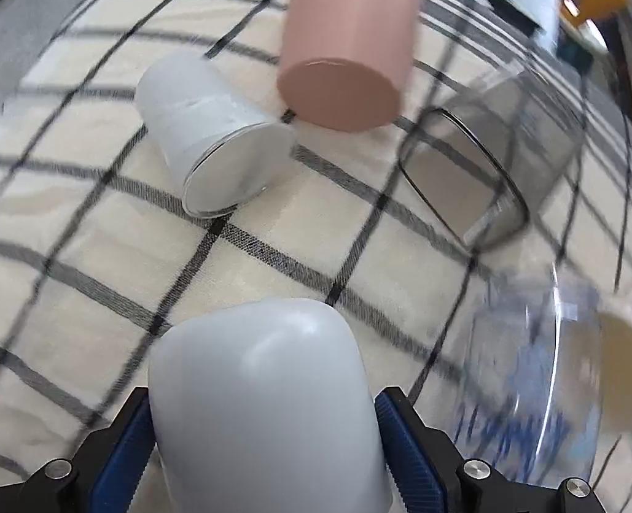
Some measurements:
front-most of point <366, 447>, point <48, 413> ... point <366, 447>
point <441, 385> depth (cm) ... 16.6
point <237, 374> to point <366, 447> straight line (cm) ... 3.9
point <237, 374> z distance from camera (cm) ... 8.4
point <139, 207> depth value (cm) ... 16.0
